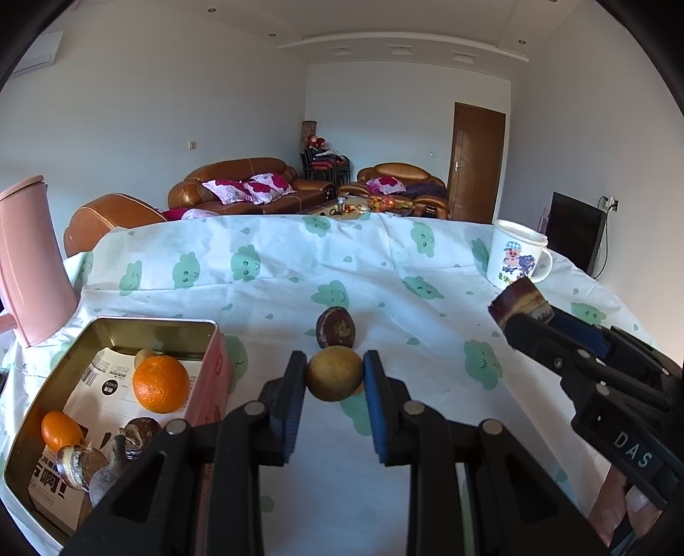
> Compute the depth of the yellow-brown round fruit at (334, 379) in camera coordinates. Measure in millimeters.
104mm
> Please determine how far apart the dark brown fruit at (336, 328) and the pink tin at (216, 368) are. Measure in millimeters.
107mm
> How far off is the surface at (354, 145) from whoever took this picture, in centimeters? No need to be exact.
391cm
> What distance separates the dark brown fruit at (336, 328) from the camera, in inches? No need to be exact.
9in
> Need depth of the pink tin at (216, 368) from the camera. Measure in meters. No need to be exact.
0.16m
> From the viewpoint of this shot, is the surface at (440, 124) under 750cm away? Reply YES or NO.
YES
